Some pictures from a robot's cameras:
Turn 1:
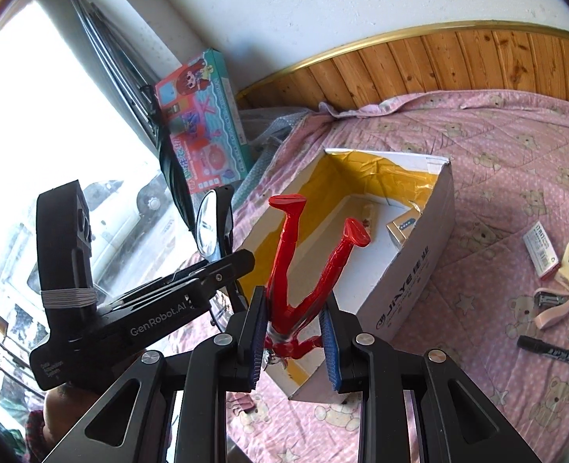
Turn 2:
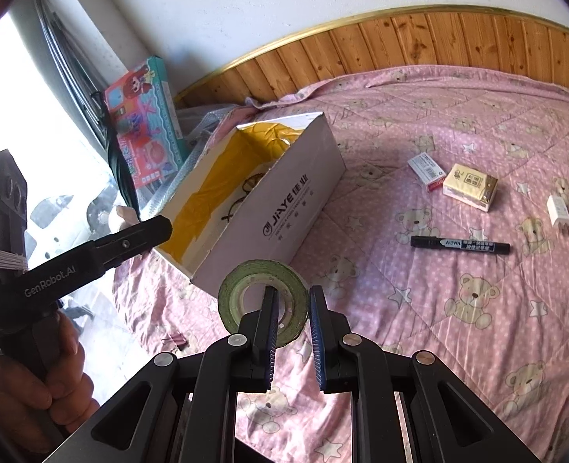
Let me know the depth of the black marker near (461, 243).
9.3 inches

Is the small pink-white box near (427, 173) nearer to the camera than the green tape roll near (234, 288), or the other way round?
the green tape roll

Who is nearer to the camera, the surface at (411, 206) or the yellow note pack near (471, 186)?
the yellow note pack near (471, 186)

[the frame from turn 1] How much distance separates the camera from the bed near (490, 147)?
13.1 inches

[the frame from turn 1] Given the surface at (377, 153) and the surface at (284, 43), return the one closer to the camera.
the surface at (377, 153)

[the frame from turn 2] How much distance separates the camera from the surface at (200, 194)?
18.3 inches

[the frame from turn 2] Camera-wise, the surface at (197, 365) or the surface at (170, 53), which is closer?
the surface at (197, 365)

